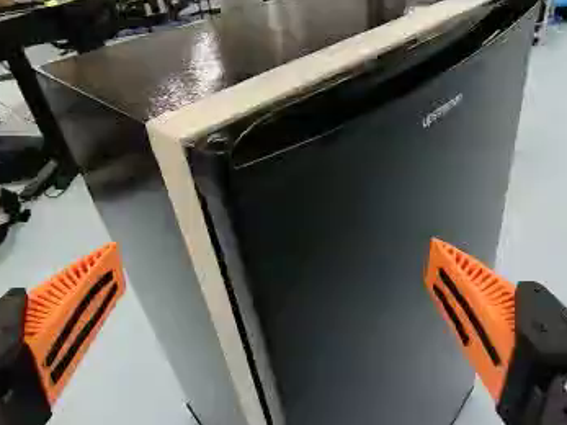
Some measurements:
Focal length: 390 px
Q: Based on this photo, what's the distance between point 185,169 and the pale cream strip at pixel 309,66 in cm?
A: 13.6
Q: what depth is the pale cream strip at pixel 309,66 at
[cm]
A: 30.1
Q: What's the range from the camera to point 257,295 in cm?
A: 26.8
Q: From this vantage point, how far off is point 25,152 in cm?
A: 221.0
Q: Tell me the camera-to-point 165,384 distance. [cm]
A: 99.3
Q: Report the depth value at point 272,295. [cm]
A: 27.5
